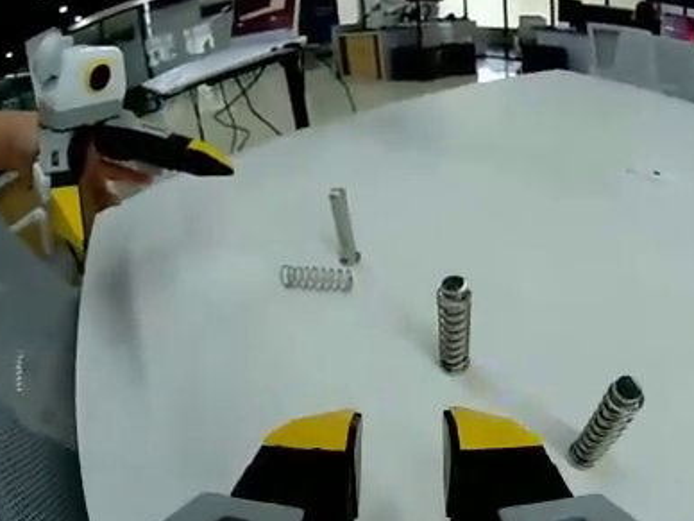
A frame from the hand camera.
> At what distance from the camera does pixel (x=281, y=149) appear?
555 millimeters.
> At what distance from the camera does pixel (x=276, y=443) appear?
87 millimeters.
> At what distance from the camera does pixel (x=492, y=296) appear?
231 millimeters.
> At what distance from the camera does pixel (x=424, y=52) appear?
4355 millimeters.
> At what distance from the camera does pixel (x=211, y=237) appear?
360 millimeters.
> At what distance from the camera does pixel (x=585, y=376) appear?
166 millimeters.
